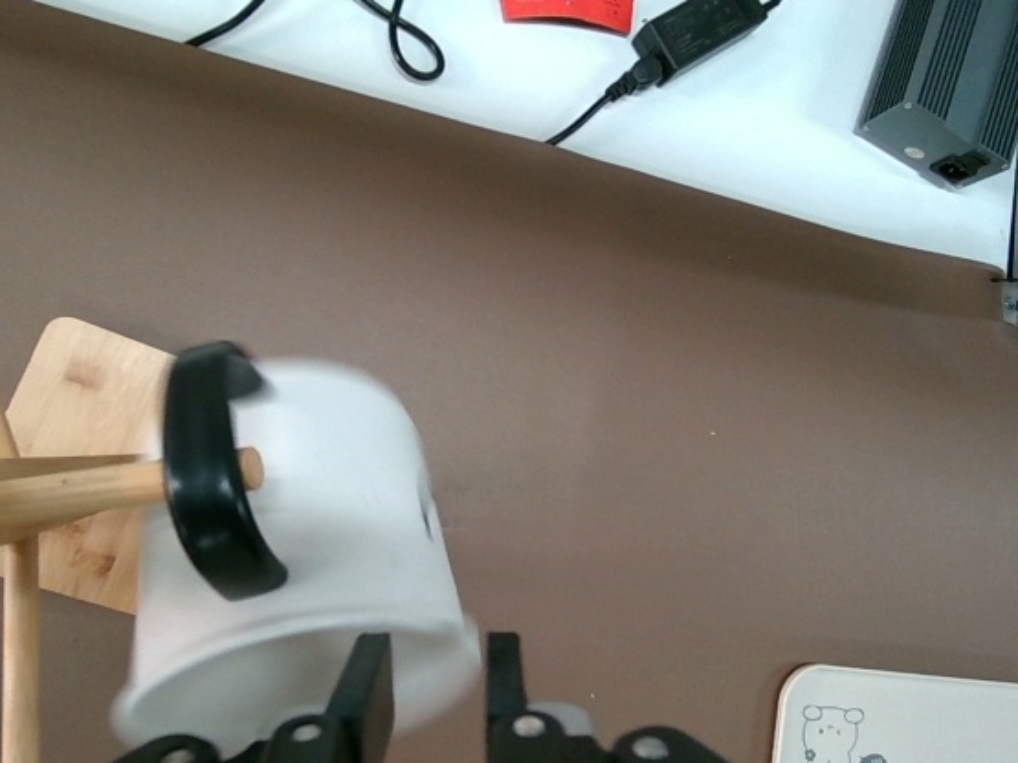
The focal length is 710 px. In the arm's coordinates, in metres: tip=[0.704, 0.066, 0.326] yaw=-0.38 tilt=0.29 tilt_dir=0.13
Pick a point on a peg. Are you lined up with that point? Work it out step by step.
Peg: pixel (55, 496)
Going straight down, the gripper lands at: (427, 654)
Error right in the picture: about -0.084 m
Error up in the picture: about 0.043 m
Picture right, in the arm's axes = (cos(yaw), sin(yaw)) = (cos(-0.38), sin(-0.38)) = (0.929, -0.371)
Picture up, in the arm's axes = (-sin(yaw), cos(yaw)) = (0.371, 0.929)
Move = error right * picture right + error up * picture up = -0.084 * (0.929, -0.371) + 0.043 * (0.371, 0.929) = (-0.062, 0.071) m
Goal = tip + move = (0.704, 0.066) + (-0.062, 0.071) = (0.642, 0.137) m
Distance to move = sqrt((-0.062)^2 + 0.071^2) = 0.094 m
Lined up (within 0.02 m)? 0.094 >= 0.02, so no
